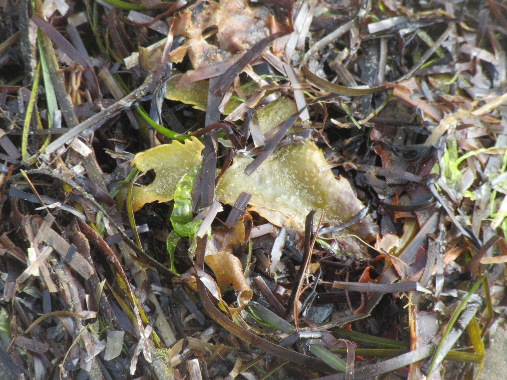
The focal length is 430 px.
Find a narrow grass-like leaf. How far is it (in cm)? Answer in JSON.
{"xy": [401, 351], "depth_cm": 20.1}
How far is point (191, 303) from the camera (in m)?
0.209
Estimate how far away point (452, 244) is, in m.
0.226
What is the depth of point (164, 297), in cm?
20.9
